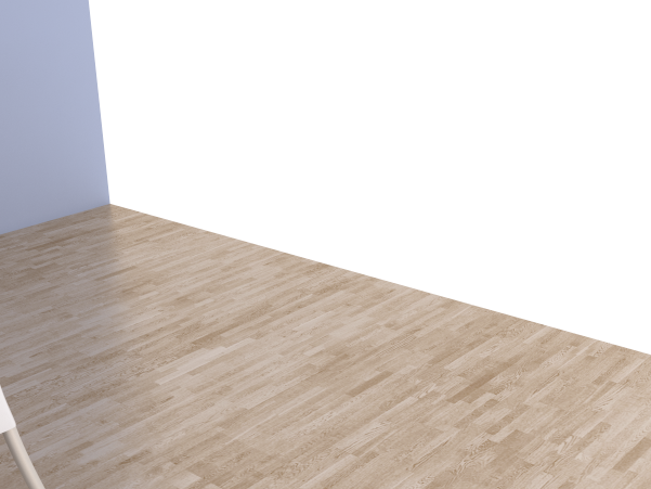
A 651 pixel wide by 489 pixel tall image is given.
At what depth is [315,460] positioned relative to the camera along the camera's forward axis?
2.47 meters

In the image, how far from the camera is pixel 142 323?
333 cm

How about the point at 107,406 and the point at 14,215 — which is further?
the point at 14,215

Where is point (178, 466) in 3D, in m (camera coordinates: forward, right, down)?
(2.46, -0.38, 0.57)

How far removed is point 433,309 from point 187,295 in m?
0.91

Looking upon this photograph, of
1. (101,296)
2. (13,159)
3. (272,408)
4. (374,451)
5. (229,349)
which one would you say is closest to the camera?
(374,451)

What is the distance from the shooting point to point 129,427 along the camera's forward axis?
265cm

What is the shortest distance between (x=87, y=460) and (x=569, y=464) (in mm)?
1244

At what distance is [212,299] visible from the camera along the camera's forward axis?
139 inches

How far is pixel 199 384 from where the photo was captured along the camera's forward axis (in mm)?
2888

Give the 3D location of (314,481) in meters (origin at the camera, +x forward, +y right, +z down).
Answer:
(2.37, -0.03, 0.59)

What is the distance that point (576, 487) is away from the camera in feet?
7.63

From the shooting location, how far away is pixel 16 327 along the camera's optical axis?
3.32 metres

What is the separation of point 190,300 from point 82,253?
760 mm

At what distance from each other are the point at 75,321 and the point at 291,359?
0.84 m

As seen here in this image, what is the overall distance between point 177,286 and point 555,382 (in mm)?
1509

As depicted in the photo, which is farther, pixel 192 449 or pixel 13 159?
pixel 13 159

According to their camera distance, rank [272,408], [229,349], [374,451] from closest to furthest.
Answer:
[374,451] → [272,408] → [229,349]

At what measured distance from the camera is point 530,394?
278cm

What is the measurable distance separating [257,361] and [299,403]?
316mm

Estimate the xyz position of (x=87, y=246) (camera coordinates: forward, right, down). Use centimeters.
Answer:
(413, -102, 1)

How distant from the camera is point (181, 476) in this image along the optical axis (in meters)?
2.41

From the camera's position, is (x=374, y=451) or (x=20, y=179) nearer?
(x=374, y=451)
